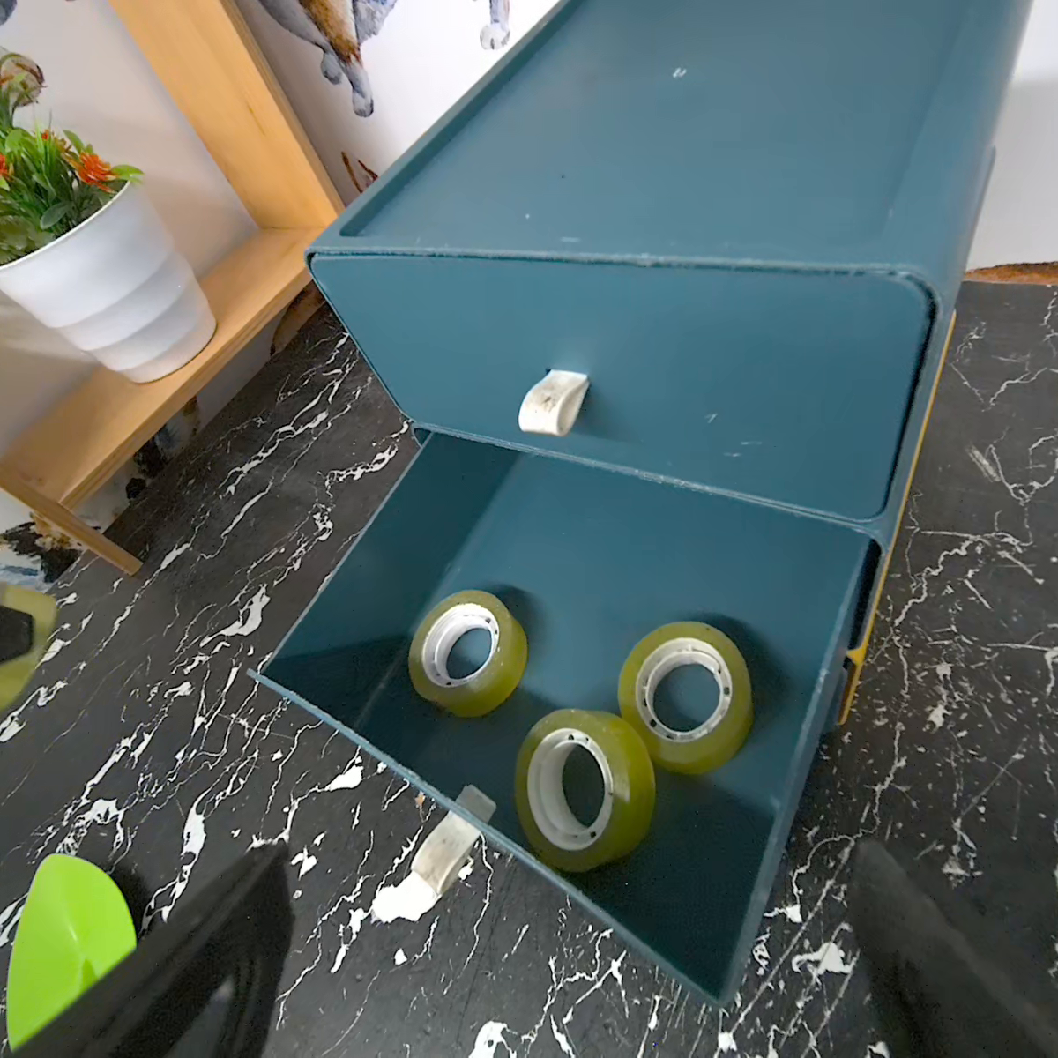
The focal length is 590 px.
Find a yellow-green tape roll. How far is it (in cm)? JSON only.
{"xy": [573, 843], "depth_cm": 19.6}
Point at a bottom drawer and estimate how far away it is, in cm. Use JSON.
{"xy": [602, 553], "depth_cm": 27.2}
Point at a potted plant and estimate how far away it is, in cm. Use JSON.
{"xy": [20, 211], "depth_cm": 44.6}
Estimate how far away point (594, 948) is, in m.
0.260
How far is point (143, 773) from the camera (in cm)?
38.1
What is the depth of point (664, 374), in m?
0.160
